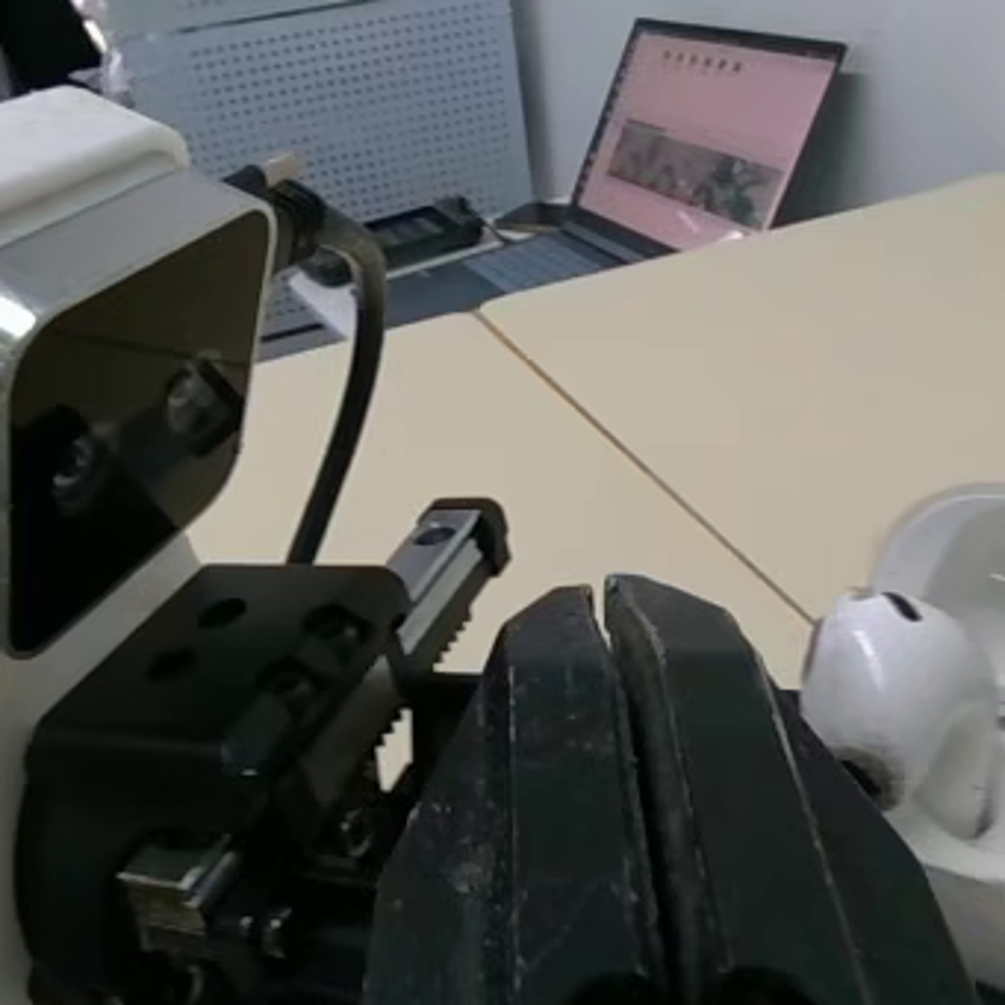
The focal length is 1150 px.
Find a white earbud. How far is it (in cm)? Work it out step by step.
Position in the image: (900, 694)
Edge pixels: (806, 668), (996, 740)
Span in the image = √((996 − 806)² + (740 − 668)²) = 203 px
True span ≈ 1.7 cm
Depth = focal length × true span ÷ span in the image = 1150 × 1.7 ÷ 203 = 9.6 cm
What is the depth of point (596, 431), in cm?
53.7
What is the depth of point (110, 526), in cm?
12.7
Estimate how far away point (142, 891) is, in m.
0.12
